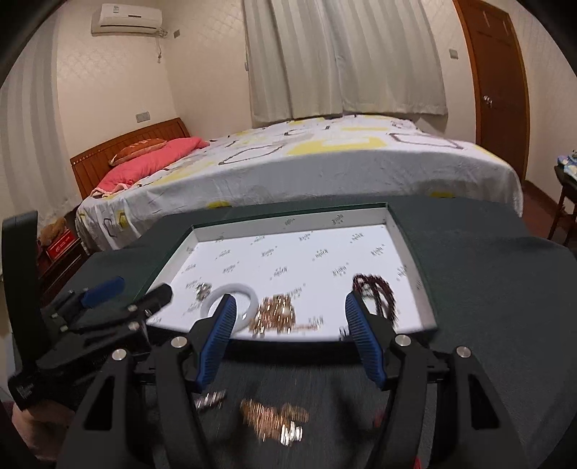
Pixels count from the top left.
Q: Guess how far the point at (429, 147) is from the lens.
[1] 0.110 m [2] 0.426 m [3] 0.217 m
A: 2
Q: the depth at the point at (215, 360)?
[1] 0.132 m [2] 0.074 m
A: 2
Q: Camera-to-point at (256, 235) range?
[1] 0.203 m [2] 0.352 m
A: 2
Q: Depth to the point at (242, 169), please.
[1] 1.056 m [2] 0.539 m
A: 2
